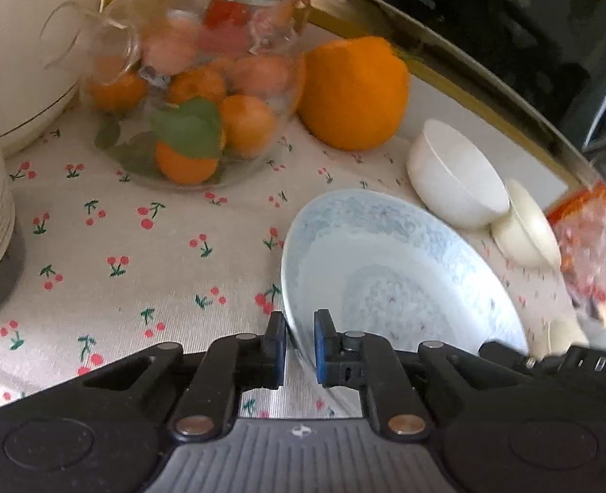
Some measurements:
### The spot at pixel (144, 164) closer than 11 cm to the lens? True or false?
False.

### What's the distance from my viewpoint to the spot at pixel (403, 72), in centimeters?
25.5 cm.

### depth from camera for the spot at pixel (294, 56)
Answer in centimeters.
19.6 cm.

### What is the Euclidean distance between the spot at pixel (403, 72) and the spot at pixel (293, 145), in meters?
0.107 m.

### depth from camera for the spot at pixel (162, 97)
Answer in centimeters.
16.1 cm.

